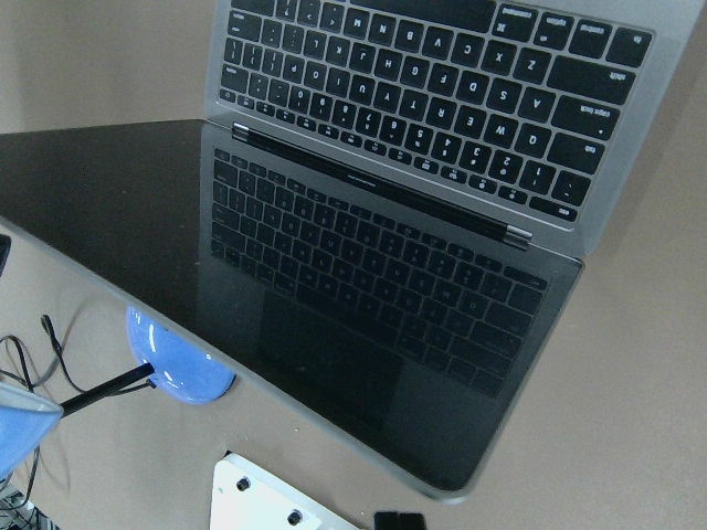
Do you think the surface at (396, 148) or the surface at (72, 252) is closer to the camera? the surface at (72, 252)
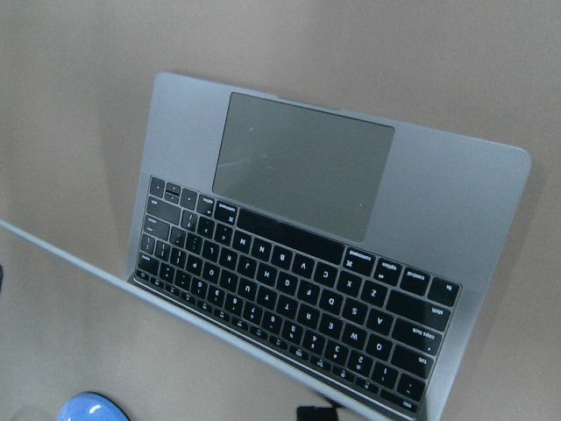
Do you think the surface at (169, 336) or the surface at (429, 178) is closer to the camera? the surface at (429, 178)
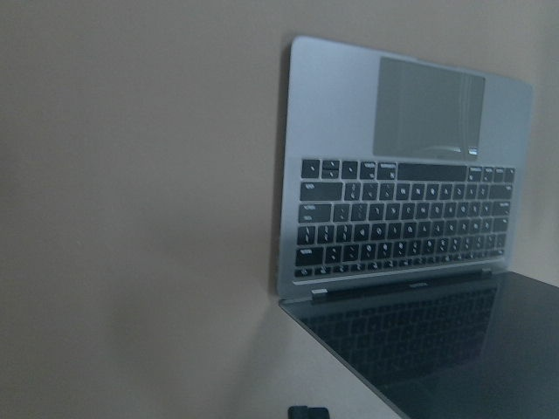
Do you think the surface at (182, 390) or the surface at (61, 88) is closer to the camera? the surface at (61, 88)
